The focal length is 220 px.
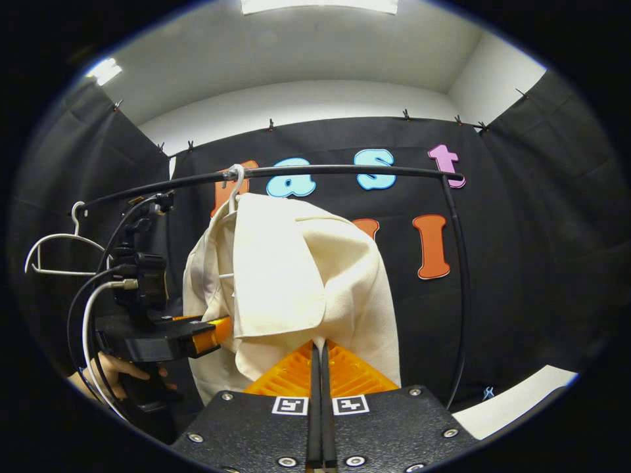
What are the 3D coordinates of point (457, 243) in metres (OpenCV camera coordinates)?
(0.295, 0.014, 0.365)

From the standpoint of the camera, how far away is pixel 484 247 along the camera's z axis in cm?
85.1

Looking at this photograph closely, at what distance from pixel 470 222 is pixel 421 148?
0.596 m

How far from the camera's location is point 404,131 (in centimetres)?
115.2

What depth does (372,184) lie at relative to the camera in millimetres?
1019

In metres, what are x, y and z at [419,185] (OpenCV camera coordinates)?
(0.551, -0.309, 0.984)

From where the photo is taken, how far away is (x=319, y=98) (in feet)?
4.574

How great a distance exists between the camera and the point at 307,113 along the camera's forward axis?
131.7cm

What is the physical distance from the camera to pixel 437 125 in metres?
1.148

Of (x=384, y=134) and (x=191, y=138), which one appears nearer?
(x=384, y=134)

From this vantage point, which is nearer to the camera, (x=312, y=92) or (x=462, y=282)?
(x=462, y=282)

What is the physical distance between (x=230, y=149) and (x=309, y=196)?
710 millimetres

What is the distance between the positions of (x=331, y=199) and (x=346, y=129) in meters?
0.631

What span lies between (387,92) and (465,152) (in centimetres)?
105.7

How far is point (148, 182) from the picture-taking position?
0.930m

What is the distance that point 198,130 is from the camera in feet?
4.573

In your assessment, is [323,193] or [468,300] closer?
[468,300]

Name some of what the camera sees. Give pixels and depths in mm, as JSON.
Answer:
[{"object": "black rail", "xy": [341, 168], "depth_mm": 367}]
